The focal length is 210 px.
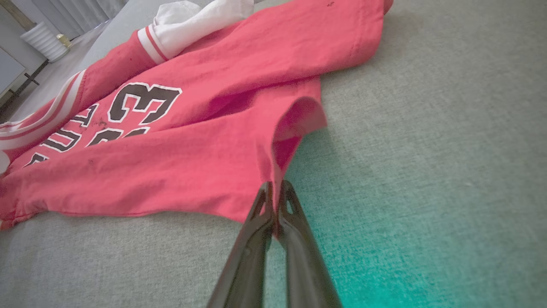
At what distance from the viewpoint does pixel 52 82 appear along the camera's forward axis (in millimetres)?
1913

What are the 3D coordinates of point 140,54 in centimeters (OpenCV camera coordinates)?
(-13.4, -11.8, 20.7)

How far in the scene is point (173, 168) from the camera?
0.442ft

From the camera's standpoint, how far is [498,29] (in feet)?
0.46

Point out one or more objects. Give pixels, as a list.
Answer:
- red hem [274,163]

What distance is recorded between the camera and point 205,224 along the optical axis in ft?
0.40

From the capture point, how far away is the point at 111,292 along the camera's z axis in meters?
0.12

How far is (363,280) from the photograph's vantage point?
3.63 inches

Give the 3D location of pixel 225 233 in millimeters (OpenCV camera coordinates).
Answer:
(-27, 34, 116)

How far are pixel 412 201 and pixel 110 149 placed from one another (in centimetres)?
18.8

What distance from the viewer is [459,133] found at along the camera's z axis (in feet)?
0.36

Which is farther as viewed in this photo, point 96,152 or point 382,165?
point 96,152

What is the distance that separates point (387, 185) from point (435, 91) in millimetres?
71

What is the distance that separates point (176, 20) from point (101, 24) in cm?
390.2

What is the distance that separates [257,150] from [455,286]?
0.11m

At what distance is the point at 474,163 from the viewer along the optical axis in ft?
0.33

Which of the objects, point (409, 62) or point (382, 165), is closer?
point (382, 165)

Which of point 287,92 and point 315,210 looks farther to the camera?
point 287,92
